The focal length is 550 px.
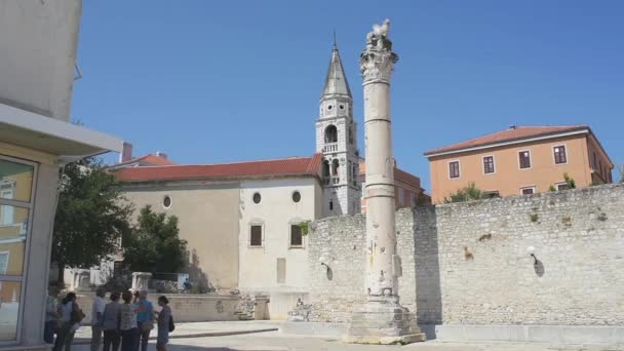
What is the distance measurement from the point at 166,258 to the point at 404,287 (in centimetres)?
2388

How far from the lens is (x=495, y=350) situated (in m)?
12.7

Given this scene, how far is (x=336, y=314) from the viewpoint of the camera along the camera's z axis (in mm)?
19828

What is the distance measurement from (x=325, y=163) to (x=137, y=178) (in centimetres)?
1692

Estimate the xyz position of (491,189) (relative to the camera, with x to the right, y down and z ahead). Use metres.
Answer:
(11.59, 0.90, 35.78)

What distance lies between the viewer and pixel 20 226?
6250mm

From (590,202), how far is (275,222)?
26.0 metres

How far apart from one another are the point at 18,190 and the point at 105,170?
26.0m

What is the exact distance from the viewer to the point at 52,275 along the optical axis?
2958 centimetres

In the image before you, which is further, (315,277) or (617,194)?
(315,277)

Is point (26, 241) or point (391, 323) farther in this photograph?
point (391, 323)

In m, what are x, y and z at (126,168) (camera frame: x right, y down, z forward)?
(-14.94, -0.54, 44.59)

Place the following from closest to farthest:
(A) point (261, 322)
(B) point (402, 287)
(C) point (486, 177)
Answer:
(B) point (402, 287), (A) point (261, 322), (C) point (486, 177)

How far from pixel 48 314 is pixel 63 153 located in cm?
359

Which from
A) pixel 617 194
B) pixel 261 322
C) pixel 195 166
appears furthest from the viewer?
pixel 195 166

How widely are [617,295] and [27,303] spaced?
14029 millimetres

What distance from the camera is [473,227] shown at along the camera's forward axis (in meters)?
17.2

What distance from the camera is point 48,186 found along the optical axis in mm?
6582

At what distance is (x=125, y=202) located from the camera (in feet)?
138

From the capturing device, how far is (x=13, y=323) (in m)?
6.11

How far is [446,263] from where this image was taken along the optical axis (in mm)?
17531

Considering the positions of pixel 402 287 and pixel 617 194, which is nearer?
pixel 617 194

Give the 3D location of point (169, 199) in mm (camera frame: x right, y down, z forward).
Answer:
(-10614, 1801, 41281)
